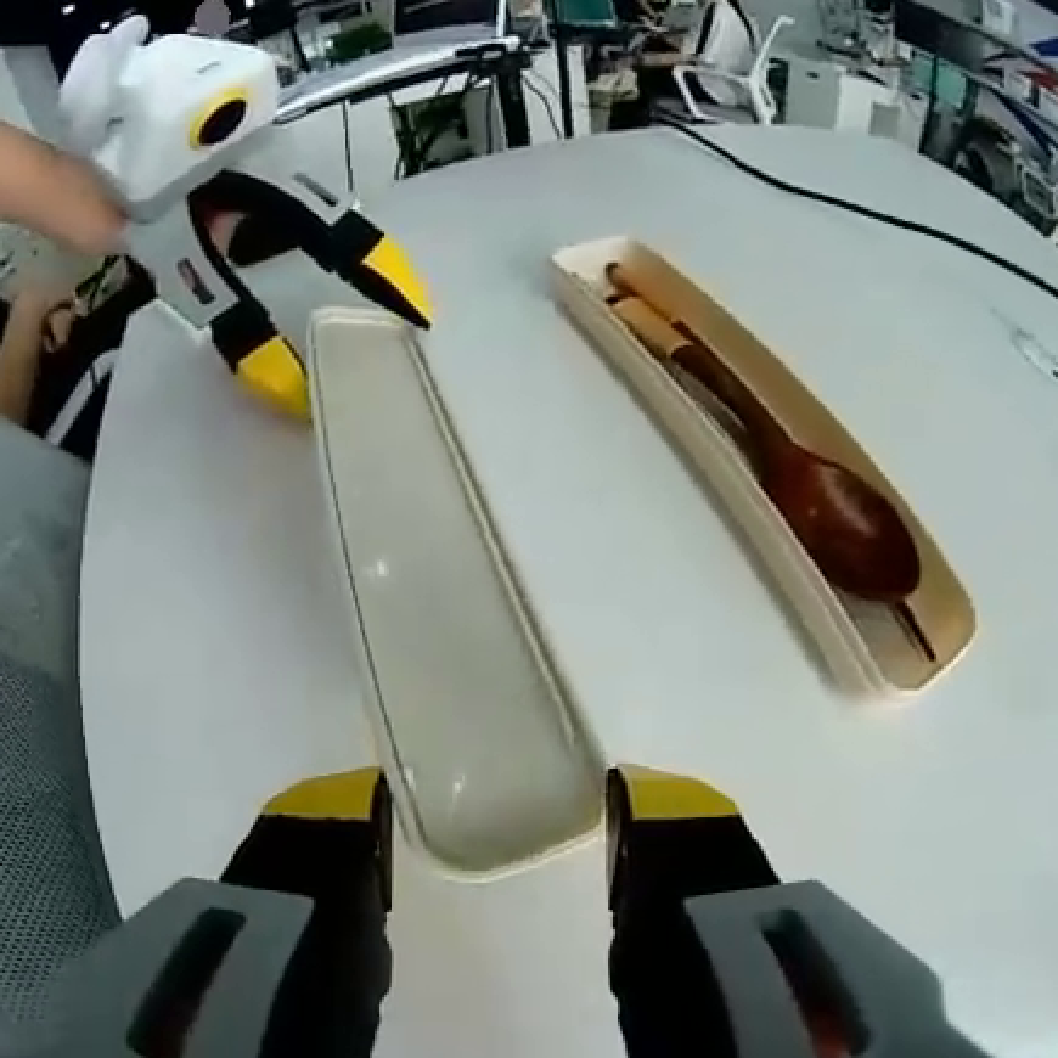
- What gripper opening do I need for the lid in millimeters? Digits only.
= 51
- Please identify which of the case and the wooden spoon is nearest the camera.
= wooden spoon
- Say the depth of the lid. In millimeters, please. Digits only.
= 161
